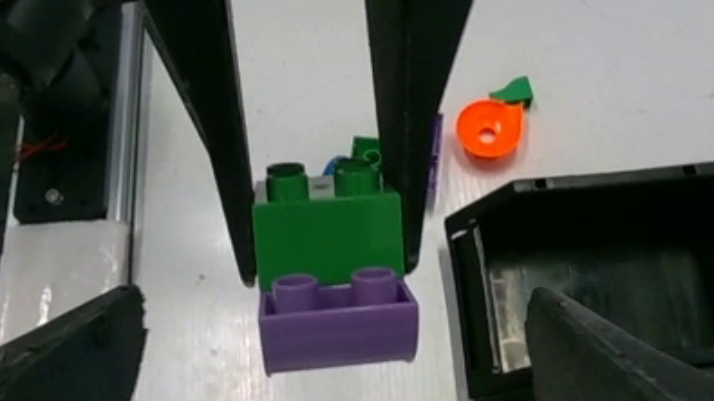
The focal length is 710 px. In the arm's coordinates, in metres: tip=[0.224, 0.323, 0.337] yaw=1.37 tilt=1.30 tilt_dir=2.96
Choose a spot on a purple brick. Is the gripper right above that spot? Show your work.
Purple brick: at (337, 313)
Going straight down, the gripper lands at: (331, 303)
Offset right in the image ~ 0.002 m
Offset up in the image ~ -0.005 m
Image right, in the arm's axes = (cos(yaw), sin(yaw)) = (cos(1.37), sin(1.37)) = (0.199, 0.980)
Image up, in the arm's axes = (-sin(yaw), cos(yaw)) = (-0.980, 0.199)
Move = offset right * image right + offset up * image up = 0.002 * (0.199, 0.980) + (-0.005) * (-0.980, 0.199) = (0.005, 0.001) m
Goal = tip + move = (0.224, 0.323) + (0.005, 0.001) = (0.229, 0.324) m
Length of the move = sqrt(0.005**2 + 0.001**2) = 0.005 m
Lined up (within 0.02 m)? 0.005 < 0.02, so yes
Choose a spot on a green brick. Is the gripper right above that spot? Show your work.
Green brick: at (329, 228)
Going straight down, the gripper lands at: (331, 303)
Offset right in the image ~ 0.000 m
Offset up in the image ~ 0.015 m
Image right, in the arm's axes = (cos(yaw), sin(yaw)) = (cos(1.37), sin(1.37)) = (0.199, 0.980)
Image up, in the arm's axes = (-sin(yaw), cos(yaw)) = (-0.980, 0.199)
Move = offset right * image right + offset up * image up = 0.000 * (0.199, 0.980) + 0.015 * (-0.980, 0.199) = (-0.015, 0.003) m
Goal = tip + move = (0.224, 0.323) + (-0.015, 0.003) = (0.209, 0.326) m
Length of the move = sqrt((-0.015)**2 + 0.003**2) = 0.015 m
Lined up (within 0.02 m)? 0.015 < 0.02, so yes
